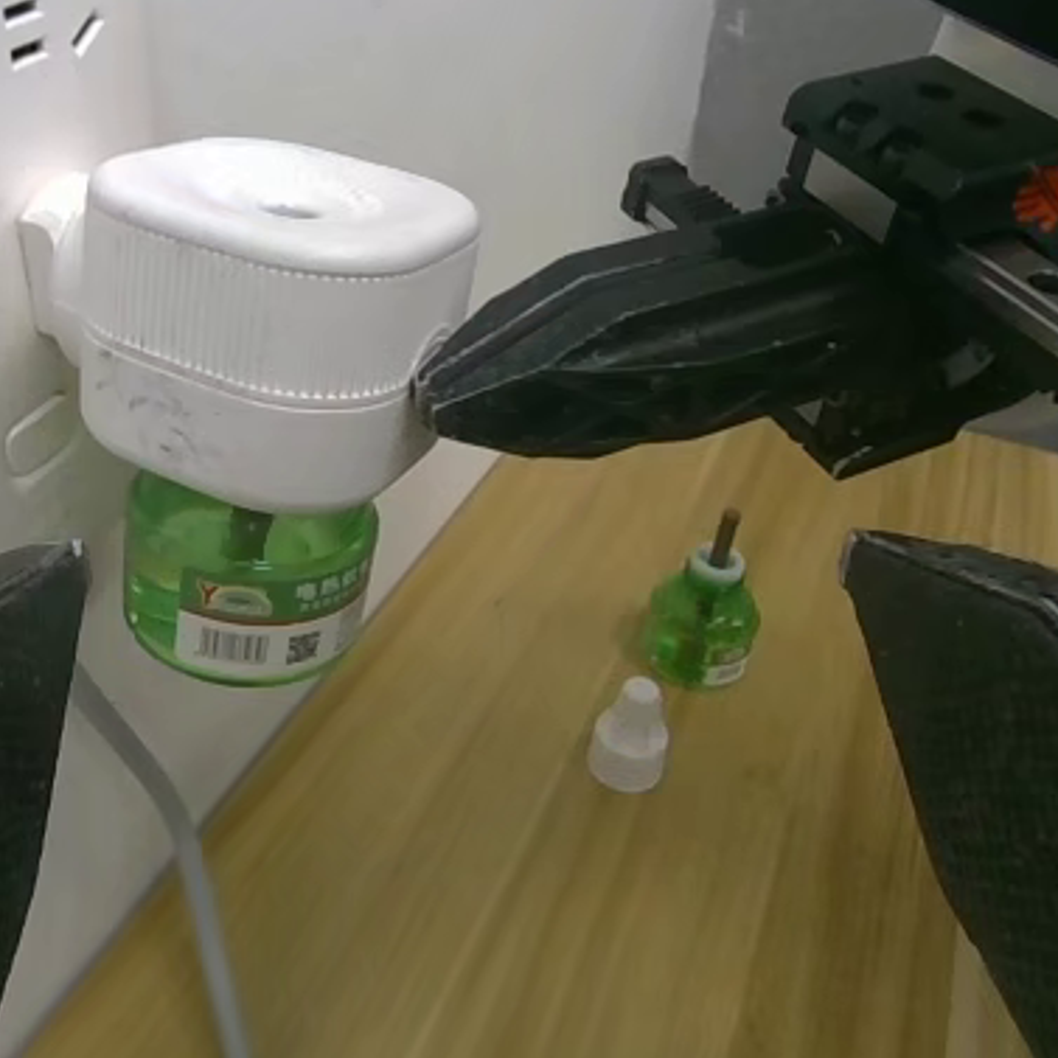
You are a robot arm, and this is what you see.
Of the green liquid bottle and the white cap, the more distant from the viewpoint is the white cap.
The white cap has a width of 25 mm.
